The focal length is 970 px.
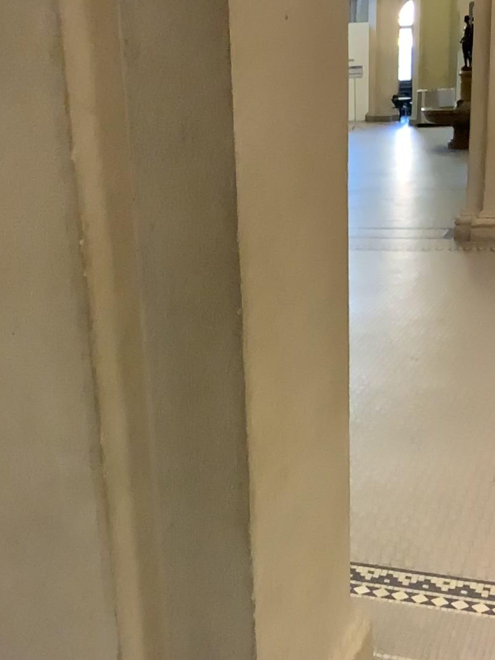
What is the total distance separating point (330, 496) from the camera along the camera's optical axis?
7.02 ft

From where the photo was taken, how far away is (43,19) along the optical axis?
1.37 m

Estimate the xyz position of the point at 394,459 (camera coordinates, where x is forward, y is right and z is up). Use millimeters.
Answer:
(3999, 610, -539)

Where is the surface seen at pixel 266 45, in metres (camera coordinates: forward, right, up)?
(1.63, 0.03, 0.47)

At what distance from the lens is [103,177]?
1553mm

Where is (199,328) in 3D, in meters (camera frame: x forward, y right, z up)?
(1.61, -0.08, 0.00)

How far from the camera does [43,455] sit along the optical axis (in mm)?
1553

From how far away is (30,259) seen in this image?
1.47 meters

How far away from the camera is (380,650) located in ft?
8.80

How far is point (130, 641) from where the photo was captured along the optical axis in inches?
65.1

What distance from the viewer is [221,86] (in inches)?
60.7

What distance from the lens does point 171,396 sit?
1.64 meters

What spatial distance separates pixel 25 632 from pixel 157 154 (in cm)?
85

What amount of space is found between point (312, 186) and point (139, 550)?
0.78 meters
